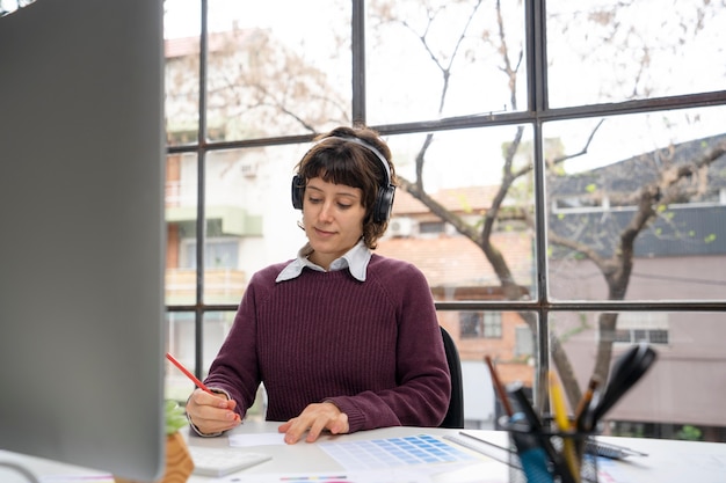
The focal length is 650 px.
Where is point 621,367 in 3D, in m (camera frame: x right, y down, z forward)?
(0.24, 0.12, 0.60)

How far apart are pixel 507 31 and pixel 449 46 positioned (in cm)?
21

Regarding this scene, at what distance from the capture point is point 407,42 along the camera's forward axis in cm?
240

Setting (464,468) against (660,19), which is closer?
(464,468)

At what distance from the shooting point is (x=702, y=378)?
206 cm

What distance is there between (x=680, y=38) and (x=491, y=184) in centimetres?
75

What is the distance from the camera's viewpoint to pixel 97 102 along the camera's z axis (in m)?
0.55

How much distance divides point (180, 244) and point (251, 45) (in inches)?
34.2

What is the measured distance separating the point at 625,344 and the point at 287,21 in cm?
175

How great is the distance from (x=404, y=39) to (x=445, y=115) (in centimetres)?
34

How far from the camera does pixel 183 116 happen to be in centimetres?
272

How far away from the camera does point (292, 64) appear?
2.59 meters

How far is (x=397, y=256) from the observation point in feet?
8.05

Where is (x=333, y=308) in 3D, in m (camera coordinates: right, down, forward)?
(-0.07, 0.16, 1.56)

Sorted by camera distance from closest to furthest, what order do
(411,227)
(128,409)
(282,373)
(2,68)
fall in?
(128,409)
(2,68)
(282,373)
(411,227)

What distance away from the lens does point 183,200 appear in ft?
8.80

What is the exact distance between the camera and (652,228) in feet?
6.97

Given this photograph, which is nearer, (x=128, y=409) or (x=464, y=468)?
(x=128, y=409)

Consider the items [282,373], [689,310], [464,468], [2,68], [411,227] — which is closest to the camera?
[2,68]

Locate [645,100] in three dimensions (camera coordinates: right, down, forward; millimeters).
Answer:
(892, -447, 2049)

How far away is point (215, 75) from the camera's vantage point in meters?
2.70

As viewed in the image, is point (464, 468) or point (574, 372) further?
point (574, 372)

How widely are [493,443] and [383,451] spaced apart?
0.63 ft
